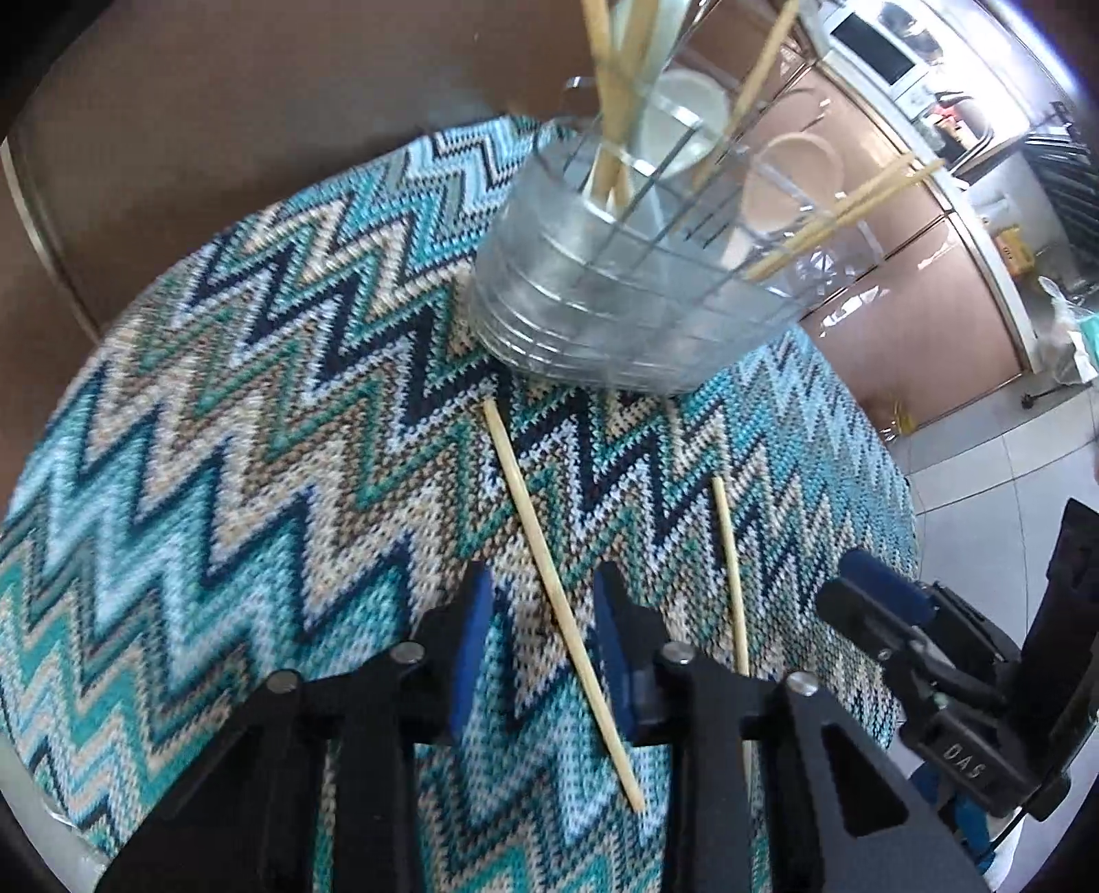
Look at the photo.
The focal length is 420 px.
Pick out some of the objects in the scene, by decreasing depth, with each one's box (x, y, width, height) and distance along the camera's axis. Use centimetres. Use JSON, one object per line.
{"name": "wooden chopstick", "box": [712, 475, 39, 200], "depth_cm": 17.8}
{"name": "metal wire basket", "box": [466, 87, 415, 307], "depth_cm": 13.2}

